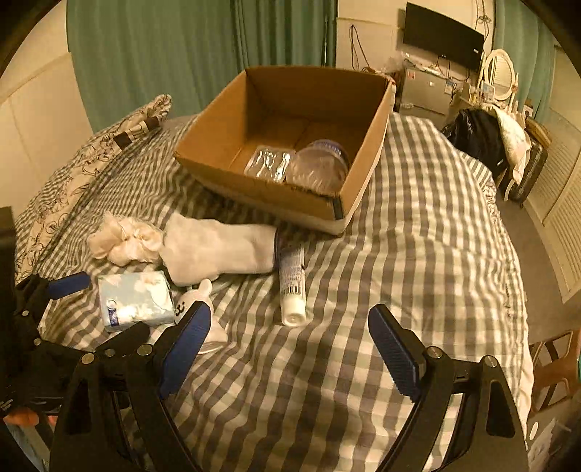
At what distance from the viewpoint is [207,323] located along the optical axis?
10.5 centimetres

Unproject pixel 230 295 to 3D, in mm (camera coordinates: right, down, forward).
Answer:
(-69, 61, 246)

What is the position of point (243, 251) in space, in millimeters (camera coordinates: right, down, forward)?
(-47, 8, 222)

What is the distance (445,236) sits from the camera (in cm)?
19.6

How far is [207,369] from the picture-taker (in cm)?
16.3

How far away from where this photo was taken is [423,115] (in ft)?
4.274

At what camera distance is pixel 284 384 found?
0.418ft

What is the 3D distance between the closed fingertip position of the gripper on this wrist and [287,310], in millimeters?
52

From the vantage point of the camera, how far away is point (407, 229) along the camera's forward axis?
20.9cm

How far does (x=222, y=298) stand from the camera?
0.241 m

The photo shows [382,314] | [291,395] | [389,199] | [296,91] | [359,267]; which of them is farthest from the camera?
[296,91]

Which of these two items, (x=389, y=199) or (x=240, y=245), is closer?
(x=240, y=245)

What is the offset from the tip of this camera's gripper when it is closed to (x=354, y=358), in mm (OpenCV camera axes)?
(43, 42, 5)

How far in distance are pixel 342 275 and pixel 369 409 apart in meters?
0.119

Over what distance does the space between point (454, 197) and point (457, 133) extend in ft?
3.295

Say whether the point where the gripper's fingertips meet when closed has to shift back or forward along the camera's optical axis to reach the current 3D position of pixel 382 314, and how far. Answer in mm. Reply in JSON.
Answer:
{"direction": "back", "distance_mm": 35}

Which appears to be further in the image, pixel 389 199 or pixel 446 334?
pixel 389 199

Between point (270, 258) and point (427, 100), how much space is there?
5.938 ft

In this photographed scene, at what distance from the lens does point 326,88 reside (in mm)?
253

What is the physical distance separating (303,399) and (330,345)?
4.5cm

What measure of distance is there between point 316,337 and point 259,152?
282 mm

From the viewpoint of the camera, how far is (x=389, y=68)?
1326mm

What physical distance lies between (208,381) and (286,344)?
0.245ft

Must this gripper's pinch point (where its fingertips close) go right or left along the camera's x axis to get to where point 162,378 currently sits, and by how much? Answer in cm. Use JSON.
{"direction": "left", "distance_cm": 4.5}

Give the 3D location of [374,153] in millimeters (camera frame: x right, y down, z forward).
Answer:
(92, -98, 220)

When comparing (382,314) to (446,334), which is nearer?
(382,314)

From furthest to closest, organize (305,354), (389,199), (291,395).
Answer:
(389,199) → (305,354) → (291,395)
